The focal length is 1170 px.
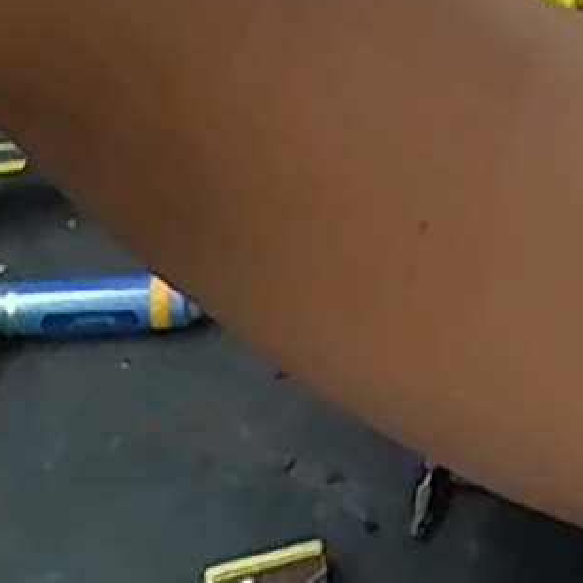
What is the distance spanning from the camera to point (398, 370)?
24.7cm

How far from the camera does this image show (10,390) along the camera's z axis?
1.307ft

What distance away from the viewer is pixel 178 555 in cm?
35.2

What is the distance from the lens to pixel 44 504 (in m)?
0.372

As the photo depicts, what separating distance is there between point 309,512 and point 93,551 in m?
0.064

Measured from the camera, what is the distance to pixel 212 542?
0.353 metres

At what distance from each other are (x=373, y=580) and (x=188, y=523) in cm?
6.0

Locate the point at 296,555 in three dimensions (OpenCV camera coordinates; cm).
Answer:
(0.2, 7.3, 33.4)

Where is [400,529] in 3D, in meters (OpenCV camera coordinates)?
(0.032, 0.069, 0.347)

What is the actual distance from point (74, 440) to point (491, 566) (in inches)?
5.49

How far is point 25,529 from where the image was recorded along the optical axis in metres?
0.365

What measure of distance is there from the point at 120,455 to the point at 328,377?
0.155 m

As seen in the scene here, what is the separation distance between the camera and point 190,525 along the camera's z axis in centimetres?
36.0

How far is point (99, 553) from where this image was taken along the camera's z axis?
357 mm

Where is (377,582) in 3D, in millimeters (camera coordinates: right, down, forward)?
(25, 82, 338)

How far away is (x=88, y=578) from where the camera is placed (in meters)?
0.352
